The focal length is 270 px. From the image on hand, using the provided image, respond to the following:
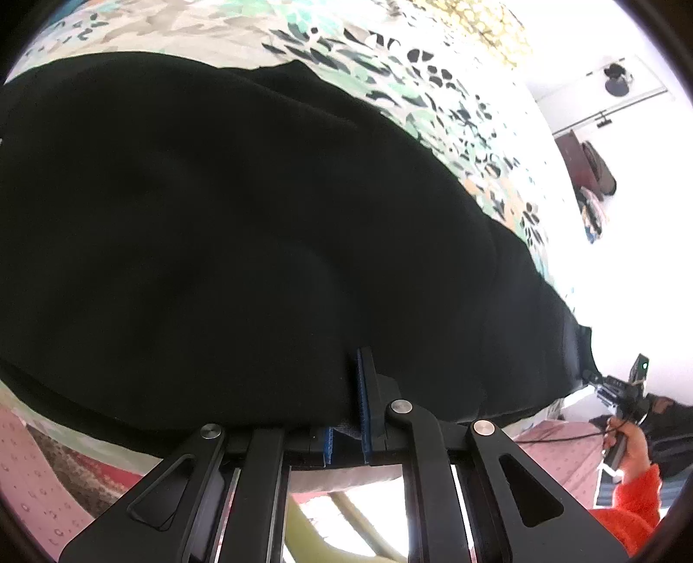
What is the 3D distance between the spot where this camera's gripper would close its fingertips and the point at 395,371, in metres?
0.035

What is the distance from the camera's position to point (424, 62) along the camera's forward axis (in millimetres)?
321

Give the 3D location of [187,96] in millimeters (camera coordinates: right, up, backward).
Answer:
(-91, 111, -107)

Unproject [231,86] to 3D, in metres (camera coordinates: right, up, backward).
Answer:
(-0.067, 0.121, -0.118)

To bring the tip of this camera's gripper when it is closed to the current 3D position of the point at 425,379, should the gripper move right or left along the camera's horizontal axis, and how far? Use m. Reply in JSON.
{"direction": "right", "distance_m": 0.051}

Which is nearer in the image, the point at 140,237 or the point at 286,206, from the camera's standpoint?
the point at 140,237

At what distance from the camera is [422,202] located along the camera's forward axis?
0.550 ft

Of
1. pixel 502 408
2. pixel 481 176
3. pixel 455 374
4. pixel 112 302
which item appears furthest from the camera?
pixel 481 176

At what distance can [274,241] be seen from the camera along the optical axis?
121 mm

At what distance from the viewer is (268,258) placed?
11.7 centimetres

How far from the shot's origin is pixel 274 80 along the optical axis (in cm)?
13.5

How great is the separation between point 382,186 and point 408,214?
0.95 inches

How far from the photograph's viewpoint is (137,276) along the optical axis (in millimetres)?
89

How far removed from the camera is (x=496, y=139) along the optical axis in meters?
0.366

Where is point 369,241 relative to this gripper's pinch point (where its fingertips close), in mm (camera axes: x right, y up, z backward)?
(15, 60, -15)

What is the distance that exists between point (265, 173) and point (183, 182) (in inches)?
1.64

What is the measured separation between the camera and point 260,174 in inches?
4.76

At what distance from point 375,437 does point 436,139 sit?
31.3 centimetres

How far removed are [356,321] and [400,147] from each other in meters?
0.125

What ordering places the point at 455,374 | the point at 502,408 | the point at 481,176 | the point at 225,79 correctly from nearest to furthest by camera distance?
the point at 225,79, the point at 455,374, the point at 502,408, the point at 481,176

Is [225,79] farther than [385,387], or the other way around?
[225,79]

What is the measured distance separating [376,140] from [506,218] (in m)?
0.240

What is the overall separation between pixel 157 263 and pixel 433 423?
118 millimetres

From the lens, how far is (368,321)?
0.138m

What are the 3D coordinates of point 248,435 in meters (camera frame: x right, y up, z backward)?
(-0.027, -0.043, -0.065)

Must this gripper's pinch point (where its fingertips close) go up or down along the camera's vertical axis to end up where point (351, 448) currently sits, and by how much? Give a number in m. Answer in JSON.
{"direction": "down", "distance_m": 0.050}
